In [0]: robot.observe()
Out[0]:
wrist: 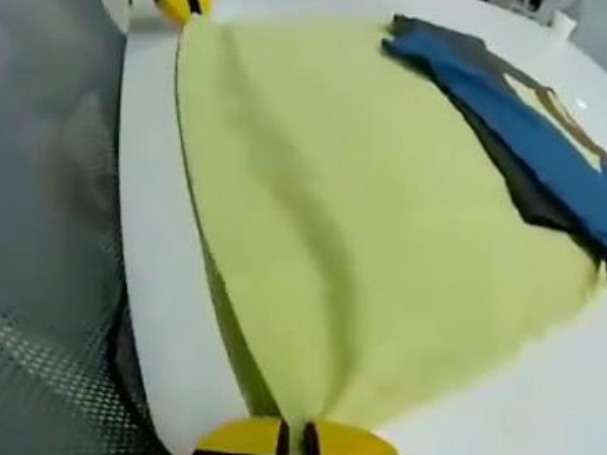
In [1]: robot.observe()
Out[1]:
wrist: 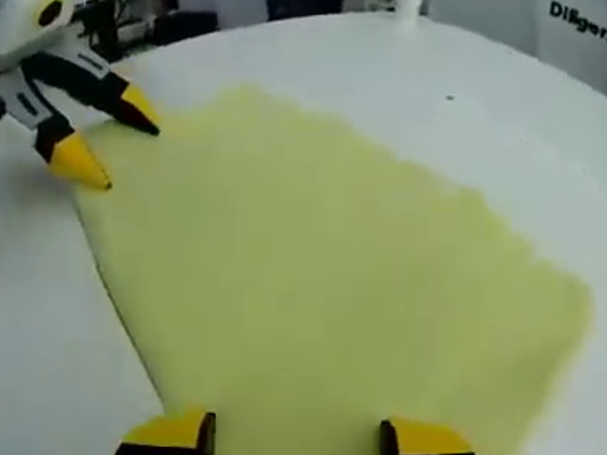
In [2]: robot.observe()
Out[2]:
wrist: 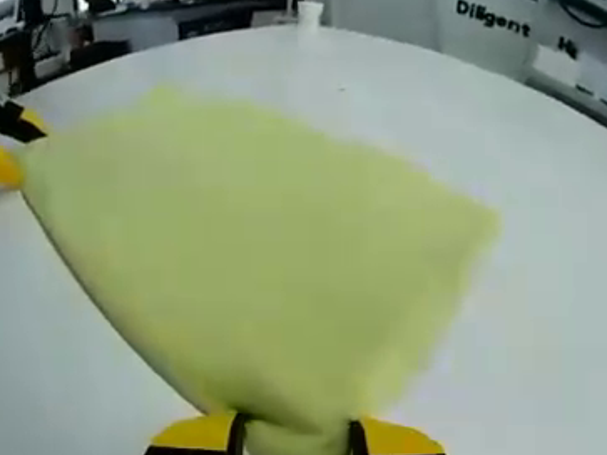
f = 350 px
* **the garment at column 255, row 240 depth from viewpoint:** 17.6 centimeters
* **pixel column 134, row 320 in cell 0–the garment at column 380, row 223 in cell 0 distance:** 12.3 centimeters
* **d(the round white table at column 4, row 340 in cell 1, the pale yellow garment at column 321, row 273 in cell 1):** 18.0 centimeters
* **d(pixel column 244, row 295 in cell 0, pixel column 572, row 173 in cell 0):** 28.3 centimeters
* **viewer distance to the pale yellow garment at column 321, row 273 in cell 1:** 17.0 centimeters
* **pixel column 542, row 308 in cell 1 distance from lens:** 15.3 centimeters
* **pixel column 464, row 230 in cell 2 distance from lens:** 20.4 centimeters
